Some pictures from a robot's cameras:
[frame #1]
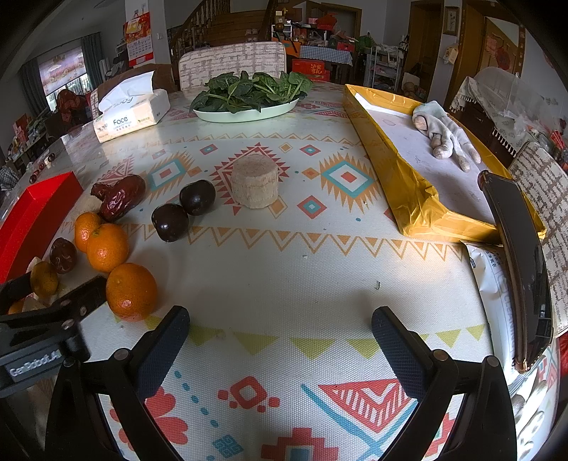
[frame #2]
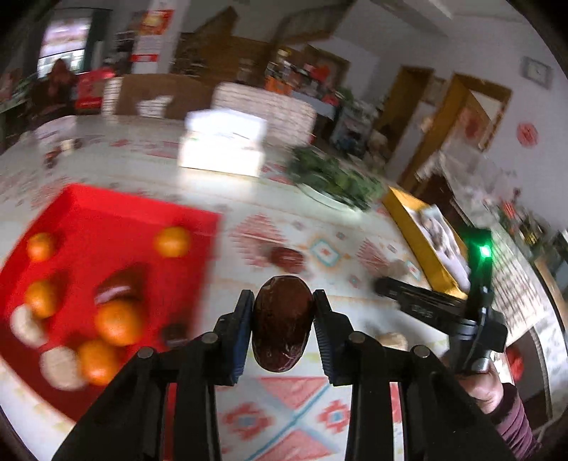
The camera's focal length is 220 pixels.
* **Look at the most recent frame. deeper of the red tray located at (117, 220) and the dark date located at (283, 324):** the red tray
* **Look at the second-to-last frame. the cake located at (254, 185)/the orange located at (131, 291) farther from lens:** the cake
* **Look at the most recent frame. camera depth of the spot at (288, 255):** 0.238 metres
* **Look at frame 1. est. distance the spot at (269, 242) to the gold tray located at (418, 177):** 0.112 metres
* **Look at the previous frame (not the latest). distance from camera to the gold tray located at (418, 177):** 0.121 metres
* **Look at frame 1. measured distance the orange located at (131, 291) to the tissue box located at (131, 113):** 0.346 metres
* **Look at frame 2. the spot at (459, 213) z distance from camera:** 1.152 metres
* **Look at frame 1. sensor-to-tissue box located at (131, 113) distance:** 0.257 metres
